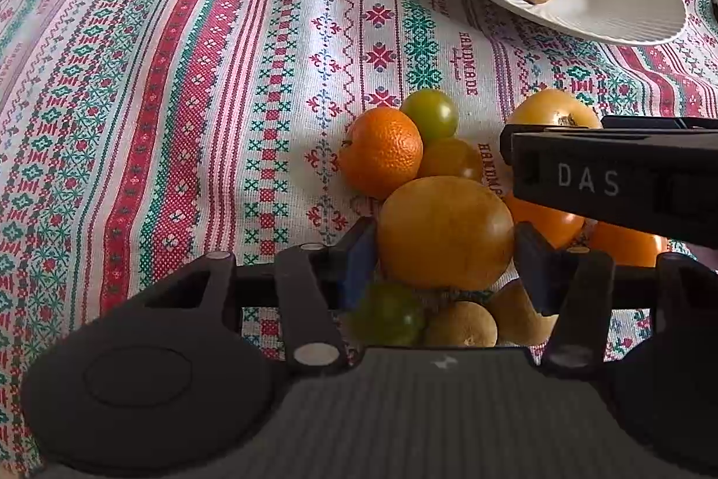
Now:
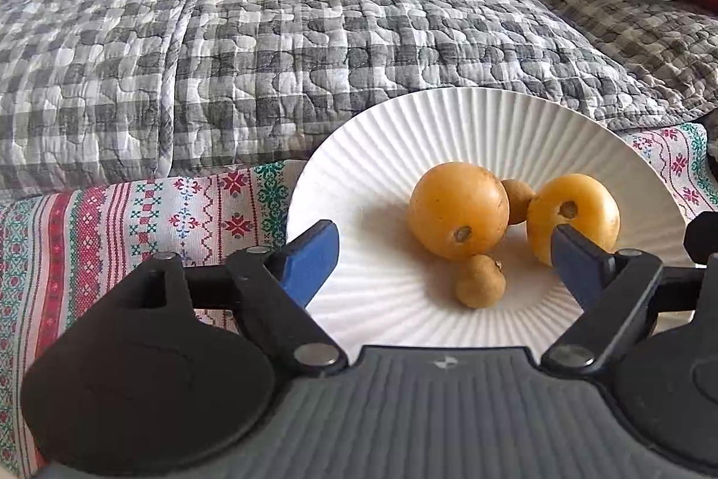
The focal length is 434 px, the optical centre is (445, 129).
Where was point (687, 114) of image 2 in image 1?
out of view
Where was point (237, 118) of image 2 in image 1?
out of view
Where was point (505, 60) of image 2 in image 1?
out of view
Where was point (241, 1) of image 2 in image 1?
out of view
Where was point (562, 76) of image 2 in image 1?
out of view
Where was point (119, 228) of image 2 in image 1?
out of view
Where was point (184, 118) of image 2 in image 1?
out of view
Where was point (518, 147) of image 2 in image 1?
out of view
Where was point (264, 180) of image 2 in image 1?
out of view
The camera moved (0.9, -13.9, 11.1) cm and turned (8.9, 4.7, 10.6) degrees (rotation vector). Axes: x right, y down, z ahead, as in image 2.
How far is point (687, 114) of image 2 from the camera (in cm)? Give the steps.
Same point in image 1: out of view, so can't triangulate
Depth by eye ≈ 31.9 cm
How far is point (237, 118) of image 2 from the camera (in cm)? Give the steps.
Same point in image 1: out of view, so can't triangulate
Depth by eye ≈ 24.3 cm
